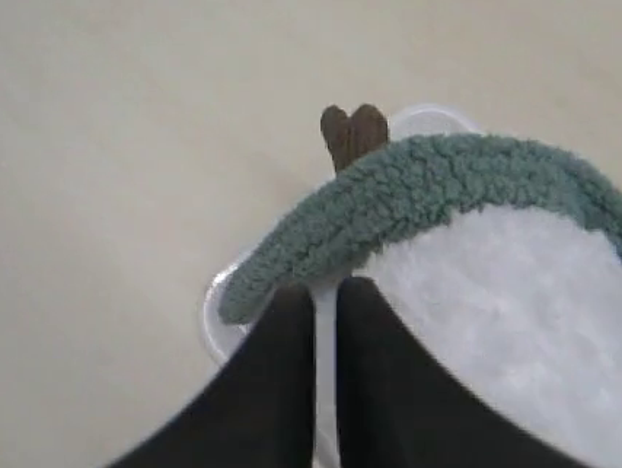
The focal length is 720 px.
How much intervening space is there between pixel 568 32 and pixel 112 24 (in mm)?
293

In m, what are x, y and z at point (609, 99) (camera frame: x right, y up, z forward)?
(0.177, 0.080, 0.427)

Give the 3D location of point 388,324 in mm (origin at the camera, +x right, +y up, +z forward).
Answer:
(11, -12, 100)

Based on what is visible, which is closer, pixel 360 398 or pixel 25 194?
pixel 360 398

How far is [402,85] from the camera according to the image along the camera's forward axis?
43.8 centimetres

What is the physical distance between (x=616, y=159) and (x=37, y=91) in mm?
355

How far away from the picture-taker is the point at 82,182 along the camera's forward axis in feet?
1.406

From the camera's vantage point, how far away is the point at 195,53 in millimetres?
454

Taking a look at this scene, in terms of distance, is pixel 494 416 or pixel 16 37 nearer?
pixel 494 416

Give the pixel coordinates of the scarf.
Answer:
[443,188]

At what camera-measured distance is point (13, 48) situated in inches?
18.23

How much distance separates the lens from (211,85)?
0.445m

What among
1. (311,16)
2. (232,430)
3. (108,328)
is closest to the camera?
(232,430)

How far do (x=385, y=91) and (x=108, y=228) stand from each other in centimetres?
18.5

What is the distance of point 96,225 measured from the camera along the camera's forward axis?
0.419 meters

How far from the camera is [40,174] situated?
17.01 inches

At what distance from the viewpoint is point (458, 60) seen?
44.1 centimetres

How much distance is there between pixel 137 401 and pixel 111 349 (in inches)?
1.26
